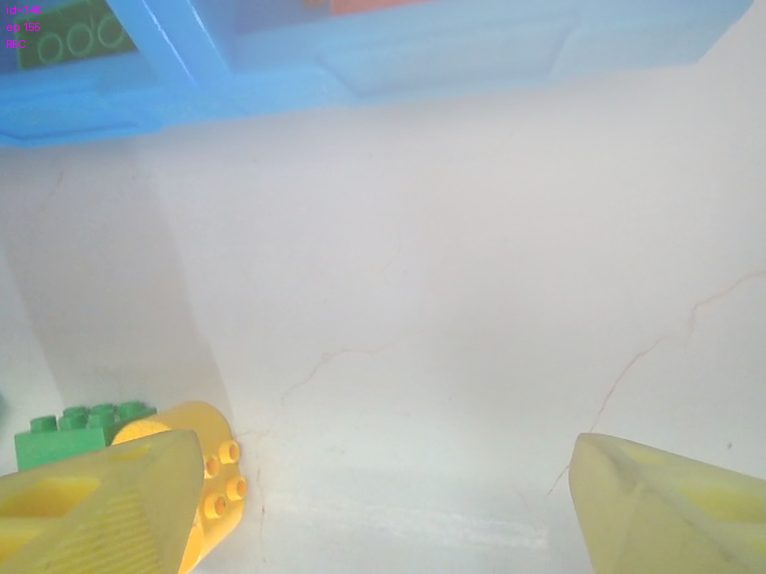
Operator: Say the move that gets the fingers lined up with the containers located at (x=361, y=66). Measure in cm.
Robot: 1 to the left; 7 up
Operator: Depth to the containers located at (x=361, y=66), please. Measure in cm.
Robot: 14
